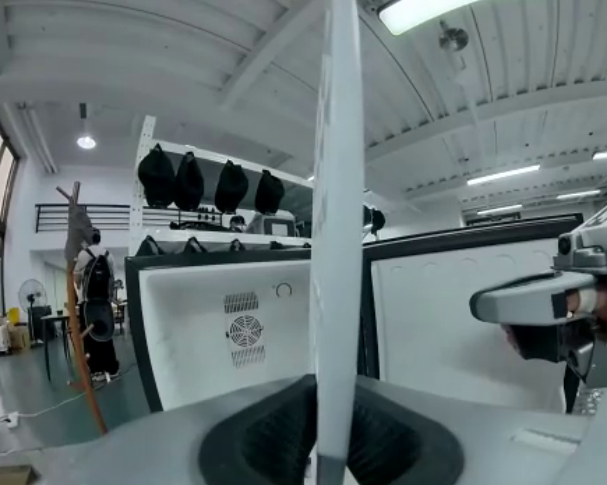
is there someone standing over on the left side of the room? yes, there's a person standing on the left.
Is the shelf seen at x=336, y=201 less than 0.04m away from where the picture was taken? Nope
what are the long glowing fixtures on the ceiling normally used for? lighting up the room
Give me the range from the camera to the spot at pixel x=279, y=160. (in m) 2.87m
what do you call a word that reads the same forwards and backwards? it's called a palindrome.
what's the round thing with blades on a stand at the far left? an electric fan
